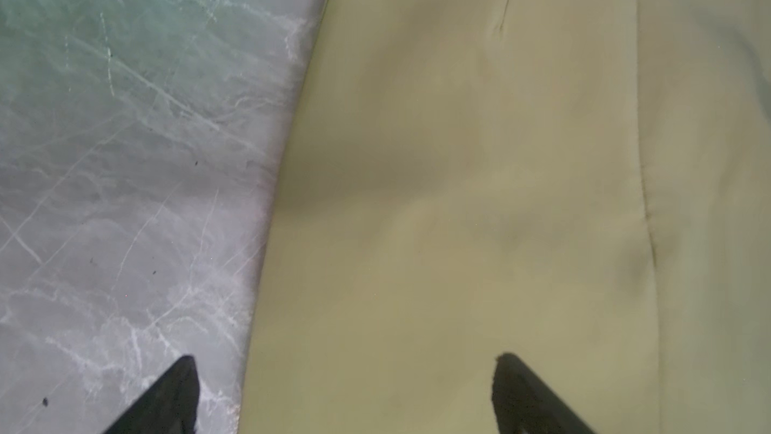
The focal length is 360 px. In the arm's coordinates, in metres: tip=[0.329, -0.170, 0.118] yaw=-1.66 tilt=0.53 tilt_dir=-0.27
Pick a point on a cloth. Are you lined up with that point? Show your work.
Cloth: at (580, 178)
Spot straight below the gripper: (324, 280)
Offset right in the picture ≈ 0.148 m
Offset up in the picture ≈ 0.052 m
Picture right, in the arm's axes = (cos(yaw), sin(yaw)) = (cos(-1.66), sin(-1.66)) = (-0.089, -0.996)
Picture up, in the arm's axes = (-sin(yaw), cos(yaw)) = (0.996, -0.089)
Move = offset right · picture right + offset up · picture up = 0.148 · (-0.089, -0.996) + 0.052 · (0.996, -0.089) = (0.039, -0.152) m
New position = tip + move = (0.329, -0.170) + (0.039, -0.152) = (0.368, -0.322) m
Distance to move = √(0.039² + (-0.152)²) = 0.157 m
Lined up (within 0.02 m)? 0.157 ≥ 0.02, so no
